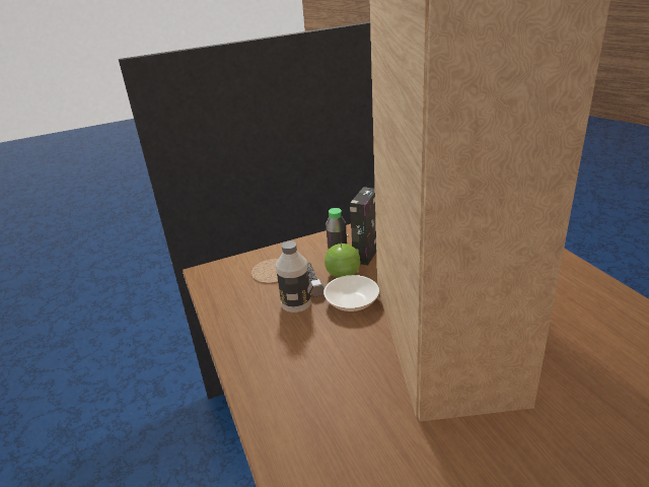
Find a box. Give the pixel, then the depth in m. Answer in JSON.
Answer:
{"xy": [364, 224], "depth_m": 1.179}

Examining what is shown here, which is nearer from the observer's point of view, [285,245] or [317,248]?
[285,245]

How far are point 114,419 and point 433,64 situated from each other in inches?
71.01

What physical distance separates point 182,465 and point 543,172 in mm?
1532

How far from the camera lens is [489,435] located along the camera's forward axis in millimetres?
806

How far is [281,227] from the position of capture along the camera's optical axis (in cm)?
173.8

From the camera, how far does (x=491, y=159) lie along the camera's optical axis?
0.62 meters

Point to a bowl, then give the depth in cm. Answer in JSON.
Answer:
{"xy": [351, 292], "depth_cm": 114.0}

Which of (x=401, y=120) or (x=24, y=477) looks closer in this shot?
(x=401, y=120)

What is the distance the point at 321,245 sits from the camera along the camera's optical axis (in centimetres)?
132.9

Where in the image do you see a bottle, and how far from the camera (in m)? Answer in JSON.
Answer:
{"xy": [336, 228], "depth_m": 1.240}

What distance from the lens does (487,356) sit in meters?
0.78

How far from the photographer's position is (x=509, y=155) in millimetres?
617

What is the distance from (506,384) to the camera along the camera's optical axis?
0.81 m

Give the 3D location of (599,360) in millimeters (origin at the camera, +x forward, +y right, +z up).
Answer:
(922, 482, -205)

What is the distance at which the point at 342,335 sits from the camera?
1.03 meters

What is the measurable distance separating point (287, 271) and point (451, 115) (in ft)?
1.80

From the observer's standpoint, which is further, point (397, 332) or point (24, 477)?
point (24, 477)

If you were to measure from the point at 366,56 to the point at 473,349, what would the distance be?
3.575 feet

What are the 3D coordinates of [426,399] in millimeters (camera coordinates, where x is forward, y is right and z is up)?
(813, 158, -241)
